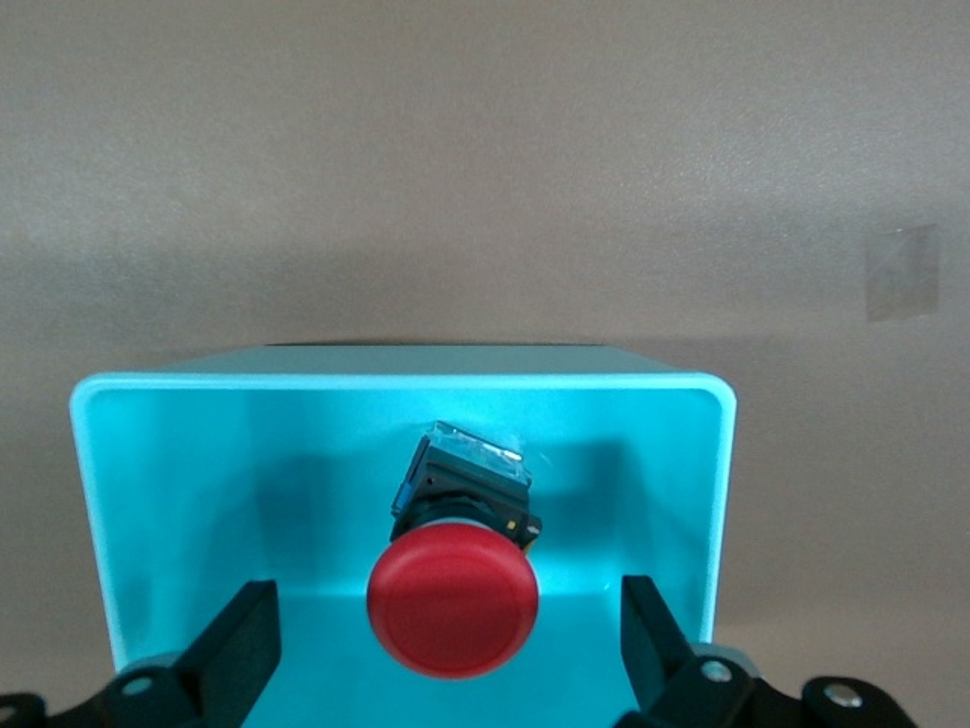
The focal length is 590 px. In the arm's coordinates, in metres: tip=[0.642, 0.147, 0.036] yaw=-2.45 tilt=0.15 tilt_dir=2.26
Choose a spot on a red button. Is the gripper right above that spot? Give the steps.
Red button: at (452, 592)
Going straight down, the gripper lands at: (452, 592)
Gap right in the image ~ 0.003 m
Gap up in the image ~ 0.024 m
Image right, in the arm's axes = (cos(yaw), sin(yaw)) = (cos(-2.45), sin(-2.45)) = (-0.770, -0.638)
Image up, in the arm's axes = (-sin(yaw), cos(yaw)) = (0.638, -0.770)
Move = gap right * image right + gap up * image up = 0.003 * (-0.770, -0.638) + 0.024 * (0.638, -0.770) = (0.013, -0.020) m
New position = tip + move = (0.642, 0.147) + (0.013, -0.020) = (0.655, 0.127) m
Distance to move = sqrt(0.013**2 + (-0.020)**2) = 0.024 m
Lined up (within 0.02 m)? 0.024 >= 0.02, so no
